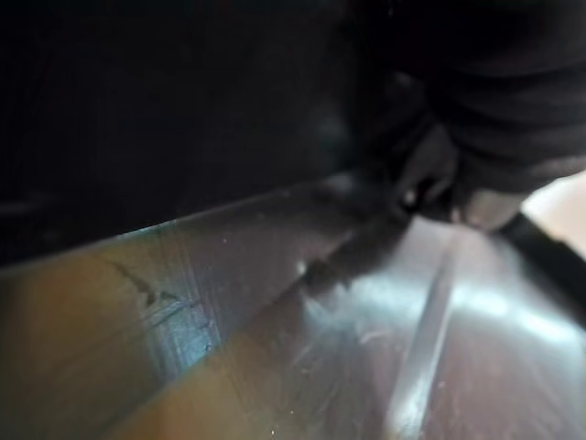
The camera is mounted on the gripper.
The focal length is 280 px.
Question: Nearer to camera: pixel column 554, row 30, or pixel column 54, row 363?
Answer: Pixel column 54, row 363.

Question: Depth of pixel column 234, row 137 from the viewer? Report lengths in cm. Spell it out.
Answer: Eight centimetres.

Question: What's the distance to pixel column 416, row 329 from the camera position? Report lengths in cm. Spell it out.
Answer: Nine centimetres.

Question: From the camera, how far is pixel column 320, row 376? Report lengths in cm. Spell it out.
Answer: Six centimetres.

